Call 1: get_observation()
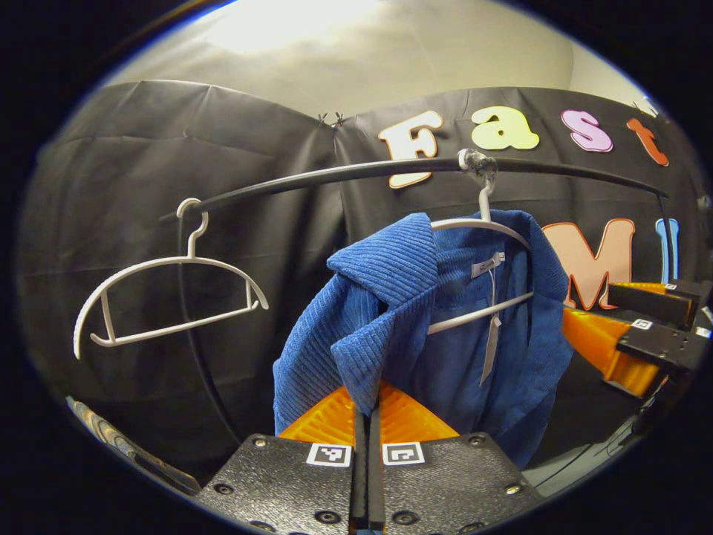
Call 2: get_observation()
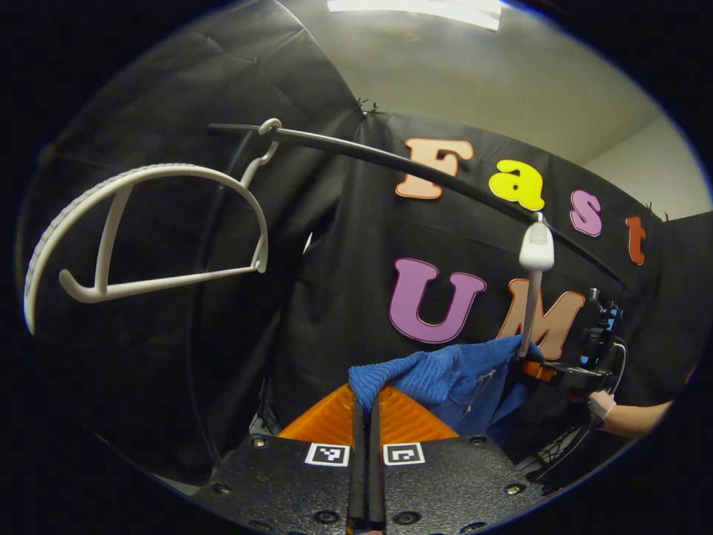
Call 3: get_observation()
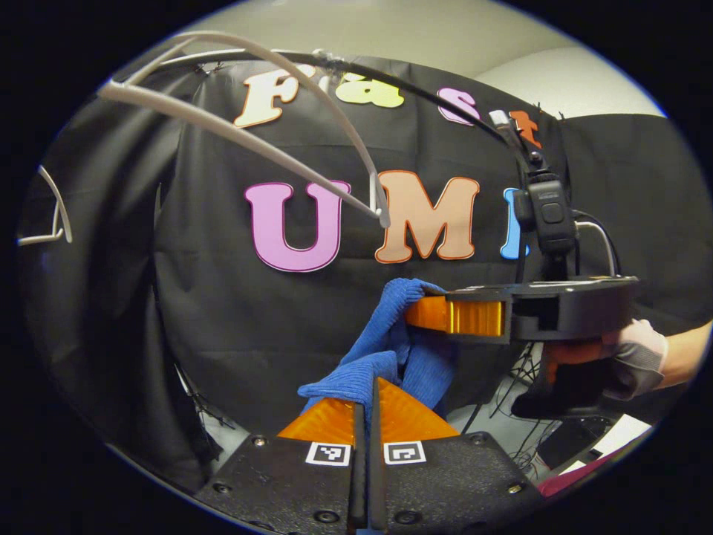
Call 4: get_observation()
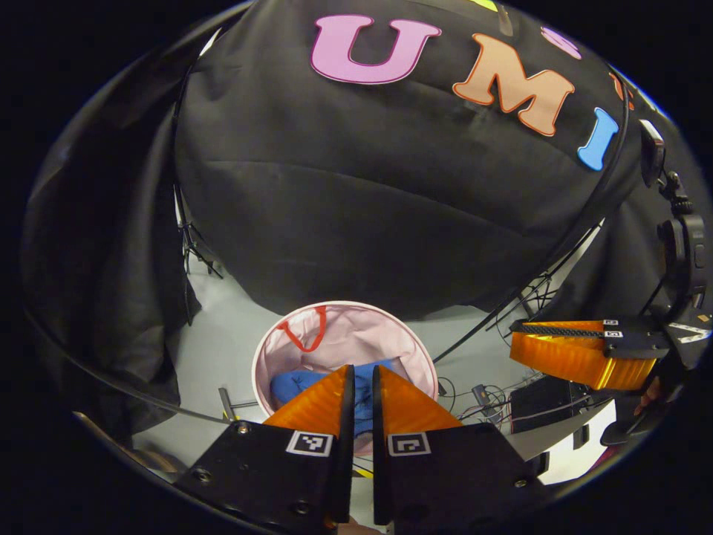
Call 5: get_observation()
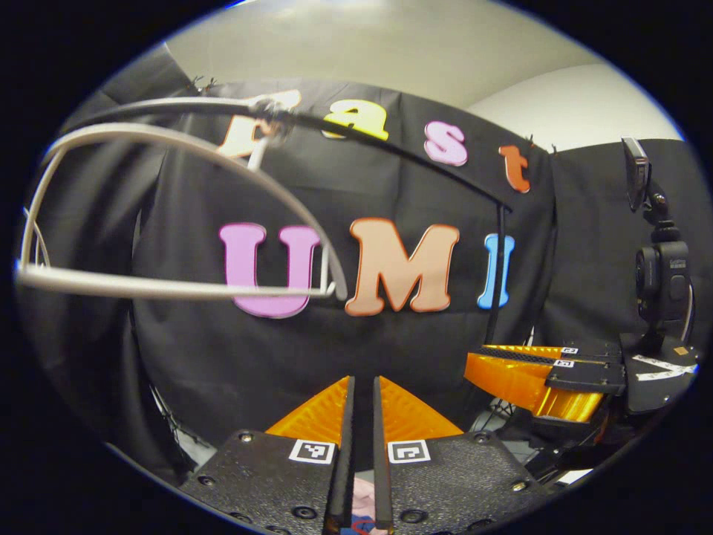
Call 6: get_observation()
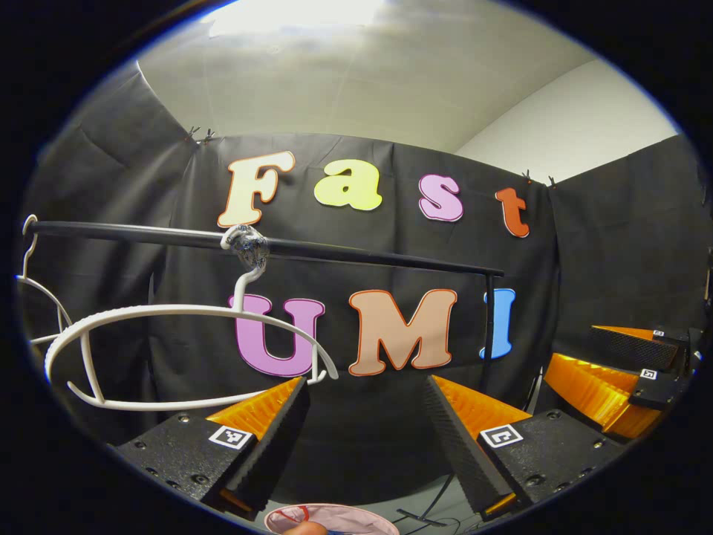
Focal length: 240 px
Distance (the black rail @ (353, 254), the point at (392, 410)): 63.4 cm
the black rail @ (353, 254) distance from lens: 26.1 cm
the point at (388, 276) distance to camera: 69.8 cm
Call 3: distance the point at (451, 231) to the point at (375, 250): 24.7 cm
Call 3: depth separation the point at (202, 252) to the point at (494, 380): 17.7 cm
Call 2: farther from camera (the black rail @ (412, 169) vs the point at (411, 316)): the point at (411, 316)
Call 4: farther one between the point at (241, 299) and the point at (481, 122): the point at (241, 299)
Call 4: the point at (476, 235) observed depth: 59.6 cm
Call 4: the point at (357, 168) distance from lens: 45.1 cm
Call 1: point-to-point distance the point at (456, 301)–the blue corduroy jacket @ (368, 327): 10.6 cm
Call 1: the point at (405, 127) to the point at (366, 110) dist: 37.5 cm
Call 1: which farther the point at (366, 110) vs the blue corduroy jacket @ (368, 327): the point at (366, 110)
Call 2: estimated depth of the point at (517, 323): 61.7 cm
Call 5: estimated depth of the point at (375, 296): 63.3 cm
